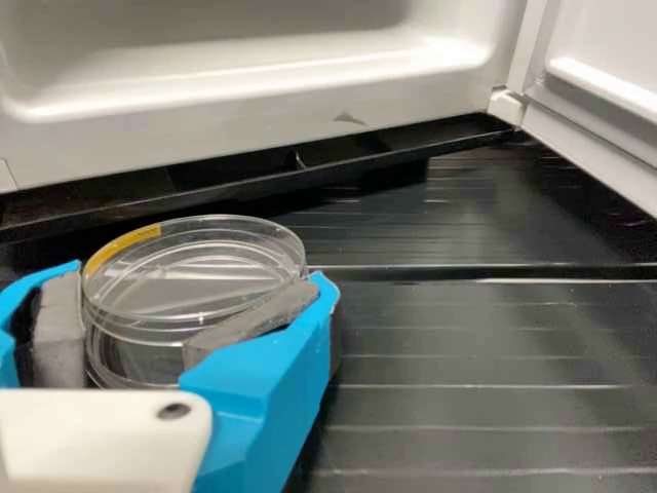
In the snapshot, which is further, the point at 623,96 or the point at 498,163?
the point at 498,163

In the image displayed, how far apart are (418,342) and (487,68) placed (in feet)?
0.628

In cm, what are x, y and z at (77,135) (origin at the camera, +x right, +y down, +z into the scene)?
(-12.2, -5.5, 23.0)

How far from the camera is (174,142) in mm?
249

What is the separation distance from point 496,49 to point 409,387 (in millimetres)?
220

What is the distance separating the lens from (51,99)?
0.755ft

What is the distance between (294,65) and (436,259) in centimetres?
14.8

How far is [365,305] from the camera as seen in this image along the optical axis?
0.735 ft

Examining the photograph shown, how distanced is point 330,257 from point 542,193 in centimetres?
15.3

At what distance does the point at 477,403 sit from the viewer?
0.179m

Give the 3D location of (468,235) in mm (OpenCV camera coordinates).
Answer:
(84, -7, 267)

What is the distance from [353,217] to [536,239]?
10.5 centimetres

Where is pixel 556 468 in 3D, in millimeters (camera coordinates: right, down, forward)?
(80, 76, 158)

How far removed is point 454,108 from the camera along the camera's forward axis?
30.5 centimetres

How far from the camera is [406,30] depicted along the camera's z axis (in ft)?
1.162

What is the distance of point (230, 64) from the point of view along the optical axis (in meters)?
0.288

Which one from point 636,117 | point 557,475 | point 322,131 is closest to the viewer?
point 557,475

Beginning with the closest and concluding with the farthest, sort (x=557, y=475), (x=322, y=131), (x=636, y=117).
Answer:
(x=557, y=475) < (x=636, y=117) < (x=322, y=131)

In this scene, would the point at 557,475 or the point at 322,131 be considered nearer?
the point at 557,475

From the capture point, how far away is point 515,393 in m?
0.183

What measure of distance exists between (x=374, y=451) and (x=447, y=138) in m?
0.216

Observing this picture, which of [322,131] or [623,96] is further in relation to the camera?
[322,131]

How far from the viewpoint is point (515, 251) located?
25.5 centimetres
